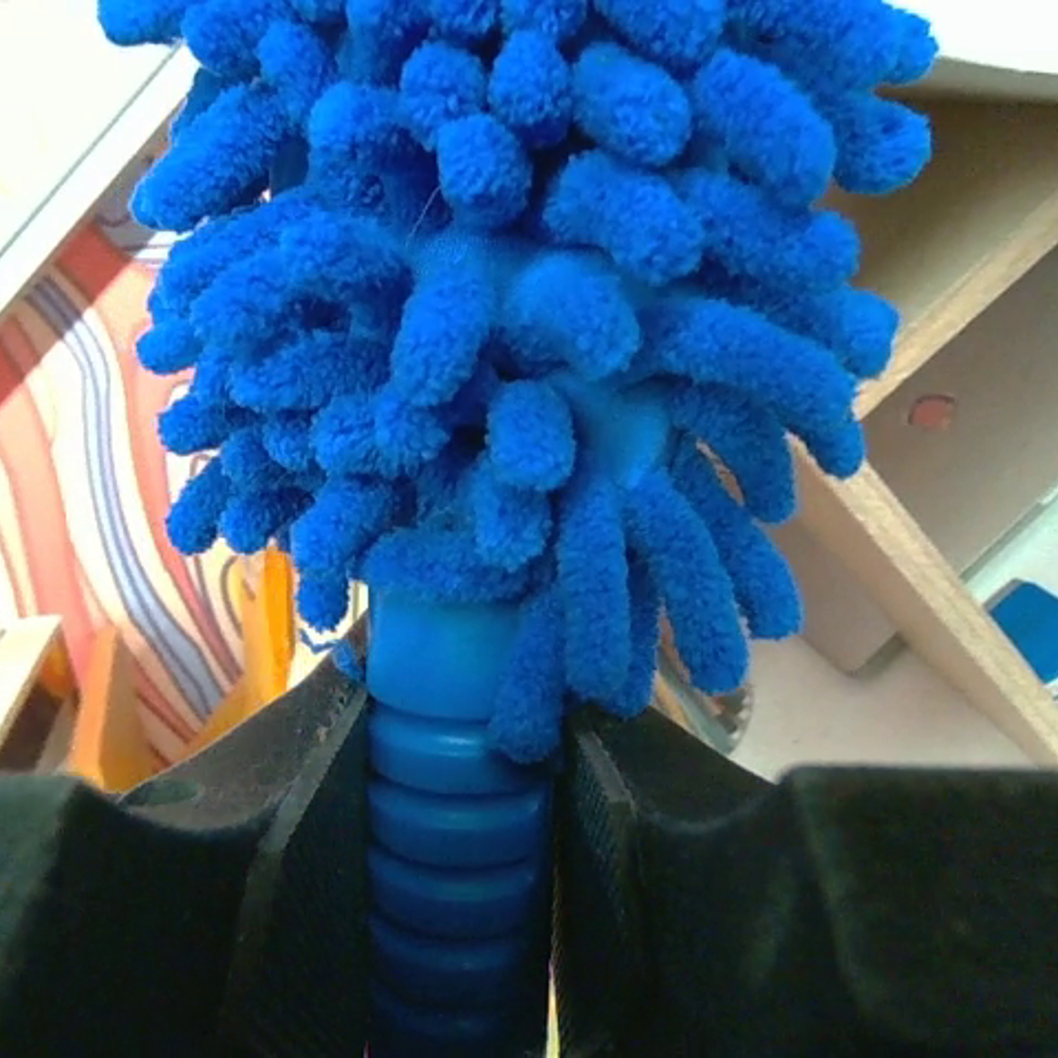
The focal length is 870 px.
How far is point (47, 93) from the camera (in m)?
0.458
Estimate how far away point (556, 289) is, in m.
0.085
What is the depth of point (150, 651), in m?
0.558
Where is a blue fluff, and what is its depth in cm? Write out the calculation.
Position in the image: (631, 109)
Opposite edges: (573, 78), (689, 137)
Apparent span = sqrt((689 - 573)**2 + (137 - 78)**2) = 130 px
Physical span ~ 1.3 cm
Distance from the camera = focal length * physical span / apparent span = 870 * 1.3 / 130 = 8.7 cm
